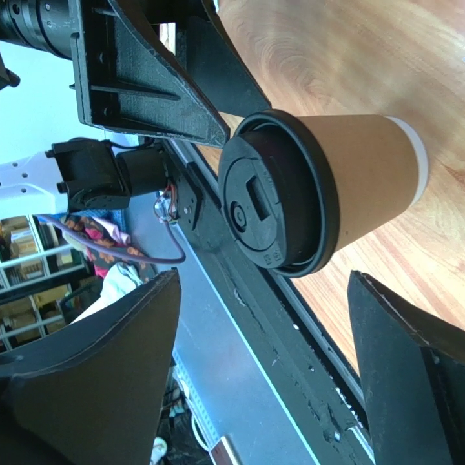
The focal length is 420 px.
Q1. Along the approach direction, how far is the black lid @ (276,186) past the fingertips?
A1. Counting only the direction the gripper points, the black lid @ (276,186) is ahead of the jaw tips by 5.3 centimetres.

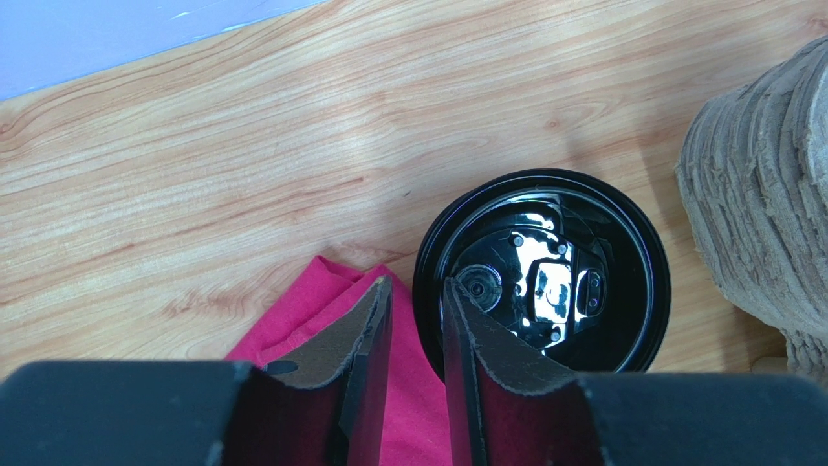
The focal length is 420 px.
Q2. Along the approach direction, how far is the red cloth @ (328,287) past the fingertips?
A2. Counting only the direction the gripper points, the red cloth @ (328,287) is ahead of the jaw tips by 2.6 centimetres.

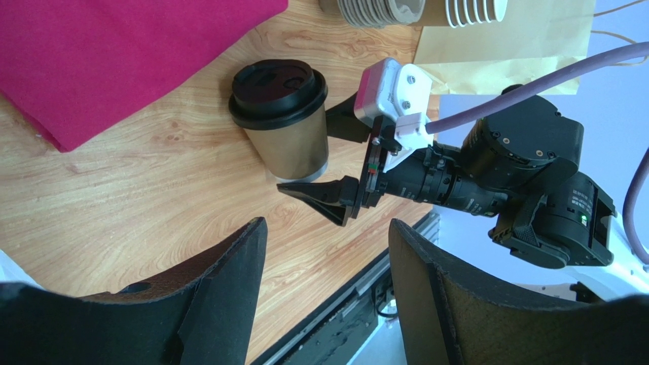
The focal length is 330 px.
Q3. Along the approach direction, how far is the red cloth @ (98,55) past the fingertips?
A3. Counting only the direction the gripper points, the red cloth @ (98,55) is ahead of the jaw tips by 10.9 centimetres.

